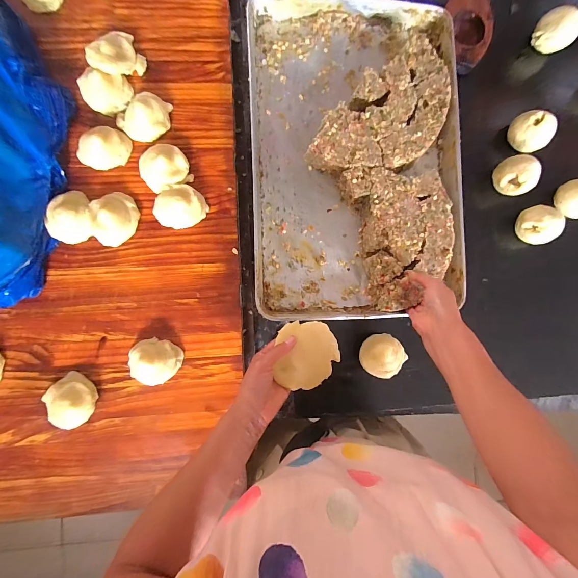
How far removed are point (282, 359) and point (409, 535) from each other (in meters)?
0.258

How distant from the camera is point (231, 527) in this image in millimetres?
252

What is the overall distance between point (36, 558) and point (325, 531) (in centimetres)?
167.5

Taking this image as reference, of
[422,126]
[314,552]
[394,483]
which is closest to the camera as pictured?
[314,552]

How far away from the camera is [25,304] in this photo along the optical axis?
1.589 feet

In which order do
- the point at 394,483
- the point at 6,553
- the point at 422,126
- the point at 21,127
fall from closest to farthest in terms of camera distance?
the point at 394,483 → the point at 21,127 → the point at 422,126 → the point at 6,553

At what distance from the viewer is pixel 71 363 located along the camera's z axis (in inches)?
19.44

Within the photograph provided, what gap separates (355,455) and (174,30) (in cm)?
76.9

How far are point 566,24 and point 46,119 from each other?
98.3 cm

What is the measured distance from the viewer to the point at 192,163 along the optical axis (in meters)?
0.524

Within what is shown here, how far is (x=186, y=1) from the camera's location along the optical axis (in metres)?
0.540

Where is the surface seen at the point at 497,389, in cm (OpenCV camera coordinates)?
(23.2, 11.1, 31.9)

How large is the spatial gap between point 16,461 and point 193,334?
0.373 m

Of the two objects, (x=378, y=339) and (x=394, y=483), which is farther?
(x=378, y=339)

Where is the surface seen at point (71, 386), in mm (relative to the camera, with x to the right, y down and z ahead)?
(-358, 160, 471)

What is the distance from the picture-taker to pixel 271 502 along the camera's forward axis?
265mm

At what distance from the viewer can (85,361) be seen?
19.51 inches

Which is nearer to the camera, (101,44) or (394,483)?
(394,483)

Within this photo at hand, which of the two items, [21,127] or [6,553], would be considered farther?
[6,553]

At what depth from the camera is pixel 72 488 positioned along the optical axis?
501 millimetres

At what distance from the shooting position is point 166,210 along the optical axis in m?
0.499

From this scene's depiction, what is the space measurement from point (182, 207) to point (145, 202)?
0.266 feet

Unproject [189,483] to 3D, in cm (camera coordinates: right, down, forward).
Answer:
(-12.0, 23.5, 34.6)
